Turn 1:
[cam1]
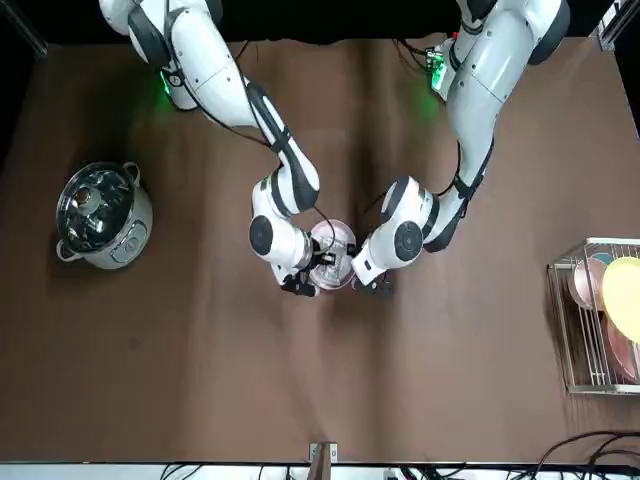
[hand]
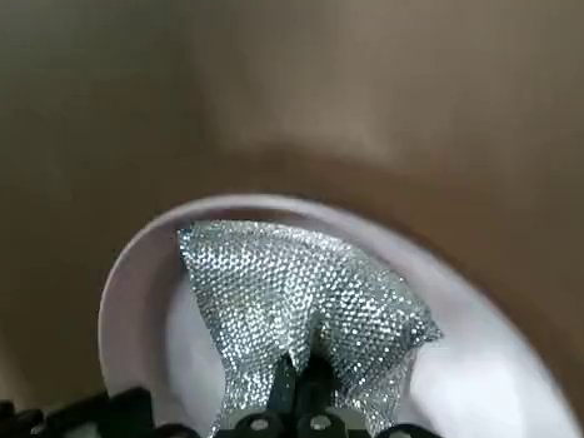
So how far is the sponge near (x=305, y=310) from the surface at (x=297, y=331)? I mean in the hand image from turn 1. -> Around 7 millimeters.
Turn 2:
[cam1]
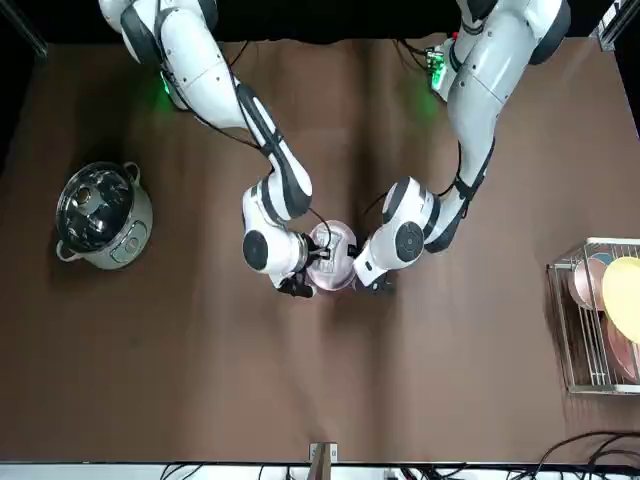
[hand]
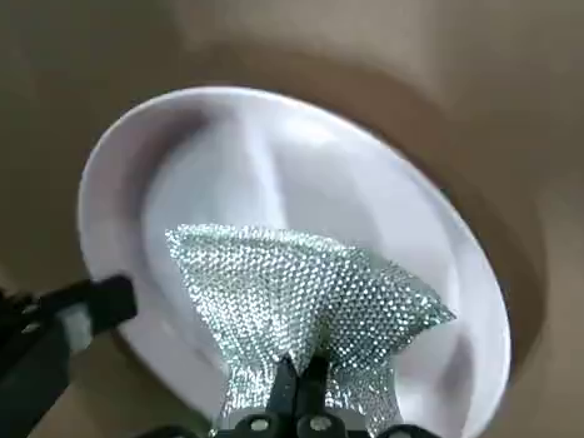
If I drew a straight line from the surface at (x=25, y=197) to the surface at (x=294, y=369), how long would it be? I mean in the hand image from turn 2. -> They're about 194 millimeters apart.
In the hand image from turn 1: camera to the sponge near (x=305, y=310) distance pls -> It's 148 millimeters away.
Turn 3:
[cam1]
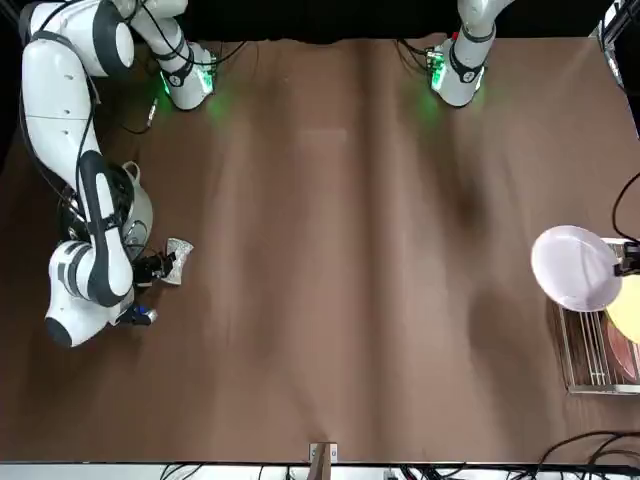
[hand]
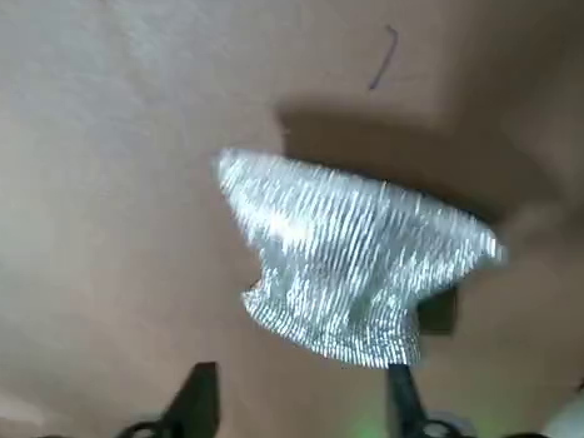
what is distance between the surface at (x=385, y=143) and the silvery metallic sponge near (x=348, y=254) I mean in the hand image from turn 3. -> Around 37 millimeters.
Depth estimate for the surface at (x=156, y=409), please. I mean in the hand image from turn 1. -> It's about 224 millimeters away.
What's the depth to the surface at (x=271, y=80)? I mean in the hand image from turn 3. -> Roughly 146 millimeters.
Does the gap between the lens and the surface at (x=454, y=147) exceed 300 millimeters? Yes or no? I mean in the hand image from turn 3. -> No.
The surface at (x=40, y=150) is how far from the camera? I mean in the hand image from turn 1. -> Depth: 215 millimeters.
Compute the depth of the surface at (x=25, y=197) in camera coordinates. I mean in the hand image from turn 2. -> Estimated at 263 millimeters.
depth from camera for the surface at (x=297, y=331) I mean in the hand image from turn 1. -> 149 millimeters, roughly.
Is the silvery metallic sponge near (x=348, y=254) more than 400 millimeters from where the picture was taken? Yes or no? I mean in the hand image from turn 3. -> No.
